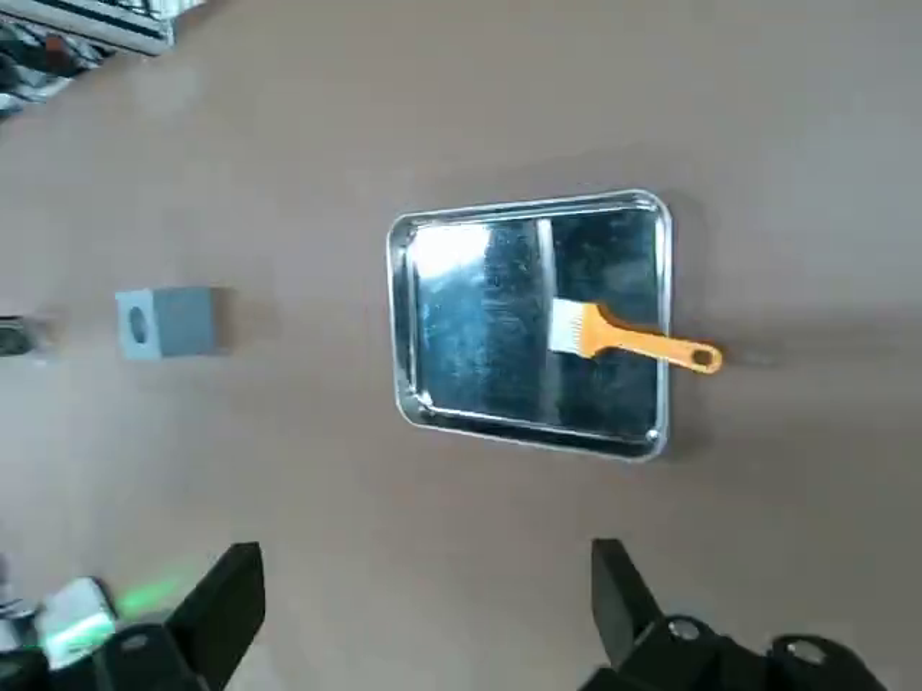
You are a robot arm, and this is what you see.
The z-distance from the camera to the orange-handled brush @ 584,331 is 44.8 centimetres.
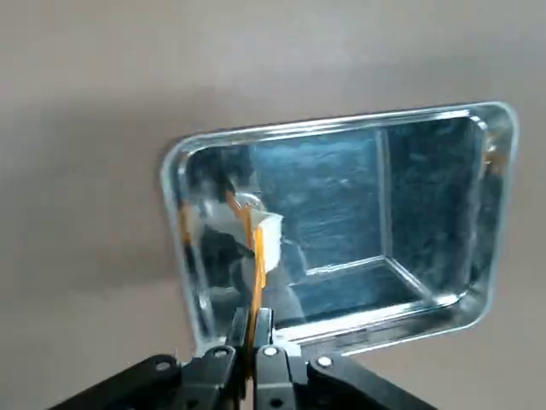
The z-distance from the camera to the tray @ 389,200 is 27.4 centimetres.
